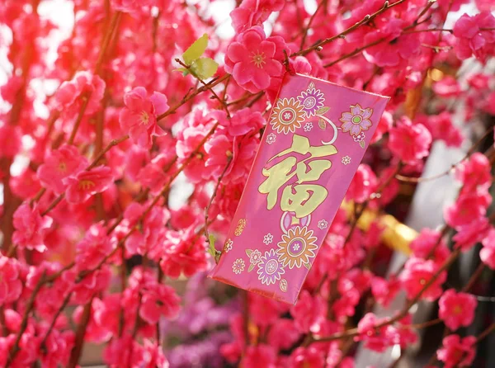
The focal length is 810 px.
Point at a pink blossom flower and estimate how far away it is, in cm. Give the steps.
Position in the image: (253, 59)
Opposite edges: (251, 92), (256, 25)
Apparent size = √((256 - 251)² + (92 - 25)²) = 67 px
Real size ≈ 4.8 cm
Depth = focal length · real size / apparent size = 810 · 4.8 / 67 = 58.0 cm
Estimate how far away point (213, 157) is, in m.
0.62
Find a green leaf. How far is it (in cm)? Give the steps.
Position in the image: (195, 49)
Opposite edges: (185, 62), (207, 35)
Apparent size = √((207 - 185)² + (62 - 35)²) = 35 px
Real size ≈ 2.5 cm
Depth = focal length · real size / apparent size = 810 · 2.5 / 35 = 57.9 cm
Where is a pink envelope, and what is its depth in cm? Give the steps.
Position in the image: (297, 184)
Opposite edges: (249, 290), (340, 87)
Apparent size = √((340 - 249)² + (290 - 87)²) = 222 px
Real size ≈ 16.1 cm
Depth = focal length · real size / apparent size = 810 · 16.1 / 222 = 58.7 cm
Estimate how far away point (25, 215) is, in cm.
69.0
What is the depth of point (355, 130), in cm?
57.9
